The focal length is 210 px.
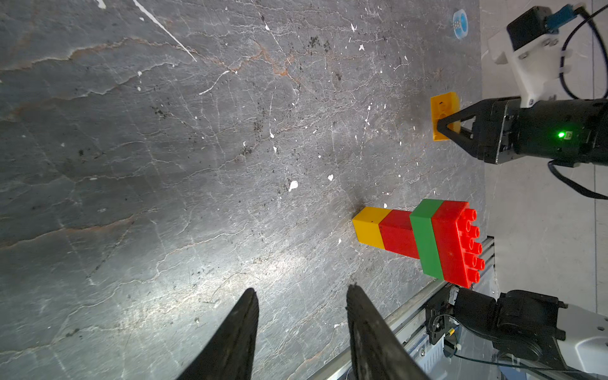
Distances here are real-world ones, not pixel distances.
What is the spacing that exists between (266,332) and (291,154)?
0.519 ft

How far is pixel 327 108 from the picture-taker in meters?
0.241

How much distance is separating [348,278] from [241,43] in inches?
10.26

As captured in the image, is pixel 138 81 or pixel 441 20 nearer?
pixel 138 81

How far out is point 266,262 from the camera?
0.197 metres

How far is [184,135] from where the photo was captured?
158 millimetres

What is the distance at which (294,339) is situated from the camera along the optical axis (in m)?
0.214

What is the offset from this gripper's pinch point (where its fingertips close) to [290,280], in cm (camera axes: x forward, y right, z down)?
(11.7, -1.2, 4.1)

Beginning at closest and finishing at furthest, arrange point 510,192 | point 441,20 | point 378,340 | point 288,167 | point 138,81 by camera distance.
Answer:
point 378,340
point 138,81
point 288,167
point 441,20
point 510,192

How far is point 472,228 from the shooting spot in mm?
180

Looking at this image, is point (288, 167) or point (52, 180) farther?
point (288, 167)

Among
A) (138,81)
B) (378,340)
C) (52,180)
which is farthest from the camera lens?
(138,81)

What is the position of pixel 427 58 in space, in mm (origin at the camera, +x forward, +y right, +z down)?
(384, 225, -209)

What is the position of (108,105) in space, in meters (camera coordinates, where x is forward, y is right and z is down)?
(0.134, -0.123, -0.045)

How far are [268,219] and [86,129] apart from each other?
136mm

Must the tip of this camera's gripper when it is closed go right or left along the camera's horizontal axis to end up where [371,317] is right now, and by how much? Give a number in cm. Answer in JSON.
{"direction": "right", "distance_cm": 2.4}

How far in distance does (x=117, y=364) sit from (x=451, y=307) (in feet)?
1.612

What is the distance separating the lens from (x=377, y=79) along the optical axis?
29.7 centimetres

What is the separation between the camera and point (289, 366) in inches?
8.30

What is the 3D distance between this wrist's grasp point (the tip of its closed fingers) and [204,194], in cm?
11.3

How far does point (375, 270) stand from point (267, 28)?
296 millimetres

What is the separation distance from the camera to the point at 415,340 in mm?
352

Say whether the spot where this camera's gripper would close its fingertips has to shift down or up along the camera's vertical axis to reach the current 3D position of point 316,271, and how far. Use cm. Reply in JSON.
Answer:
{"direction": "down", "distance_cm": 4.1}

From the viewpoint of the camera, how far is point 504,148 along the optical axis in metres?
0.242

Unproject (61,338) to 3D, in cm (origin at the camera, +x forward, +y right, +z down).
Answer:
(12.2, -13.8, 8.5)

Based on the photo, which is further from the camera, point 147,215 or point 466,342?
point 466,342

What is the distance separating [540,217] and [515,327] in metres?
0.378
